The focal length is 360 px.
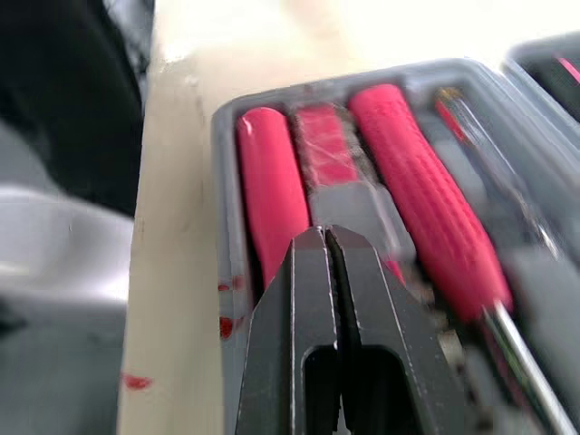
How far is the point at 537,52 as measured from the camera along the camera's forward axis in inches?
5.75

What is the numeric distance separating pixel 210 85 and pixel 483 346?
17.3cm

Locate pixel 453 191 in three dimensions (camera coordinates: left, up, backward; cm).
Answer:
(-5.1, 0.8, -11.1)

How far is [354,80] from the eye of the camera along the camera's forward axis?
0.479ft

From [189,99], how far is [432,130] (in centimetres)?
12.4

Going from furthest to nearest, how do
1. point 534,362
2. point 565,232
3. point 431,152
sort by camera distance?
point 431,152
point 565,232
point 534,362

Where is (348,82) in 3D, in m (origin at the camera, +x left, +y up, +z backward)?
(-0.023, 0.056, -0.146)

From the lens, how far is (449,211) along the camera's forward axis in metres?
0.105

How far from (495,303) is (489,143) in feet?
0.213

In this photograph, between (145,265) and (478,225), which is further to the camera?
(145,265)

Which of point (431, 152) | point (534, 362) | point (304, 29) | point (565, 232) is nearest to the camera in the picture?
point (534, 362)

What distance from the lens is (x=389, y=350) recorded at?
0.182ft

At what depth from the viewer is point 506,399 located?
0.080m

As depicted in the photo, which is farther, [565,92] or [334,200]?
[565,92]

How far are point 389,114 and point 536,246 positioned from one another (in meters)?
0.067

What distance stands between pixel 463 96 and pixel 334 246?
0.318ft

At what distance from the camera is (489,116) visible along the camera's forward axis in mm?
131

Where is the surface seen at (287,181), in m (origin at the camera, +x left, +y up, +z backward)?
(0.002, 0.012, -0.120)

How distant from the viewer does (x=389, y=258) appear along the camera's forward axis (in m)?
0.102

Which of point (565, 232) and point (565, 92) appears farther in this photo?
point (565, 92)

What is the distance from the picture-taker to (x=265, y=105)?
5.71 inches

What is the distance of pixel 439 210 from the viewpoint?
10.6cm

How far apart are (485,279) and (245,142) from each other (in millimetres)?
91
